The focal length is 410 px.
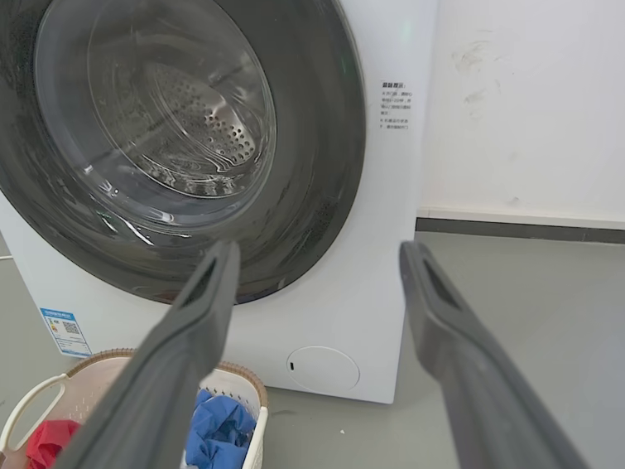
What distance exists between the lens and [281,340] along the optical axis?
2.026 feet

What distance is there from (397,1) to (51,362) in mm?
847

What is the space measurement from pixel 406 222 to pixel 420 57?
0.178m

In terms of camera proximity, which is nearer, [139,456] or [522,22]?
[139,456]

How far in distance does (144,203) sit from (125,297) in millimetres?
163

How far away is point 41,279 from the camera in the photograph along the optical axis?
65.3 cm

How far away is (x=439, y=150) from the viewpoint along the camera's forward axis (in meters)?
1.021

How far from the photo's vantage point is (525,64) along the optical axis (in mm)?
895

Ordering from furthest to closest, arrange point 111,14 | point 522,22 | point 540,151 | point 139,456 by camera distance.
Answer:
point 540,151 → point 522,22 → point 111,14 → point 139,456

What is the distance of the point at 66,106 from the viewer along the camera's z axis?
0.512 metres

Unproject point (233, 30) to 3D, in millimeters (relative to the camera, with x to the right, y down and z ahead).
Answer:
(-79, -202, 401)

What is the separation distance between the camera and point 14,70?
460 millimetres

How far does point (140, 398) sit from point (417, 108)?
389 millimetres

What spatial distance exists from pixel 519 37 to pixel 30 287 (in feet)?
3.495

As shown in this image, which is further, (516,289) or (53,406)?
(516,289)

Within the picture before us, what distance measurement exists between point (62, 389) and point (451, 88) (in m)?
0.949

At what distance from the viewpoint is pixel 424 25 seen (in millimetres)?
364

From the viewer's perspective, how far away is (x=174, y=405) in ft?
0.238

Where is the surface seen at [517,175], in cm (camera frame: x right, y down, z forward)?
(51.2, -14.9, 102.3)

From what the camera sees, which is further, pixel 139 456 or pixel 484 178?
pixel 484 178

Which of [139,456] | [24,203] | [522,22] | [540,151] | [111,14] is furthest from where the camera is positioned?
[540,151]

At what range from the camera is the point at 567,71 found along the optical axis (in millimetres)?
888

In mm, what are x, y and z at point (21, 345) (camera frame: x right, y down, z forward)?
(-596, 227, 824)
